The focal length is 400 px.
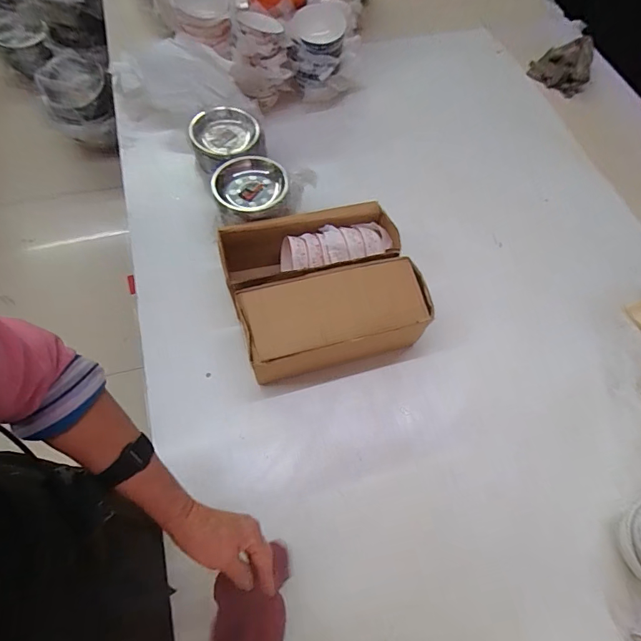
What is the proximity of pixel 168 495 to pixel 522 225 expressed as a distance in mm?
1012

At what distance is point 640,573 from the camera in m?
0.60

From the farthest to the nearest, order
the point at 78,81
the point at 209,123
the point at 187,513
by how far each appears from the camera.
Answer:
the point at 78,81
the point at 209,123
the point at 187,513

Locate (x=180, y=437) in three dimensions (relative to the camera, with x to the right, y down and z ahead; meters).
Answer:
(-0.260, 0.220, 0.746)

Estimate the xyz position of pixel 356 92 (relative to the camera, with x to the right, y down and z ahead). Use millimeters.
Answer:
(105, -653, 1189)

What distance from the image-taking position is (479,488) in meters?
0.70

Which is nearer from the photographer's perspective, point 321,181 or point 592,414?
point 592,414

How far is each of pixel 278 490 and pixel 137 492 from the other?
0.36 meters

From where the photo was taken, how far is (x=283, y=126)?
1.15 meters

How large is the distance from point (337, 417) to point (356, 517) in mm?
179

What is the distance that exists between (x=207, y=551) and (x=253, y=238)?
22.39 inches

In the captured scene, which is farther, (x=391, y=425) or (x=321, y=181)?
(x=321, y=181)

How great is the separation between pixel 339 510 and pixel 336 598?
13.3cm

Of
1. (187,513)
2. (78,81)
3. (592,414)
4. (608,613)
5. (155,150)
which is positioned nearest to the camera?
(187,513)

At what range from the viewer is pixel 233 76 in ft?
3.47

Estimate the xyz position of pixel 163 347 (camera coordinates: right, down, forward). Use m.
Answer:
(-0.349, 0.062, 0.901)

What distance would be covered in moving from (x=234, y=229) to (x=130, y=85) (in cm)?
77.6

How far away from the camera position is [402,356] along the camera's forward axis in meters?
0.82

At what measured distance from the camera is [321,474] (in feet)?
2.37

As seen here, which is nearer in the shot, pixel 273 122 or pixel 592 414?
pixel 592 414

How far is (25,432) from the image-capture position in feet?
1.19

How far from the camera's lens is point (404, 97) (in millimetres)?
1173

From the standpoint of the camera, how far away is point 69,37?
6.240ft
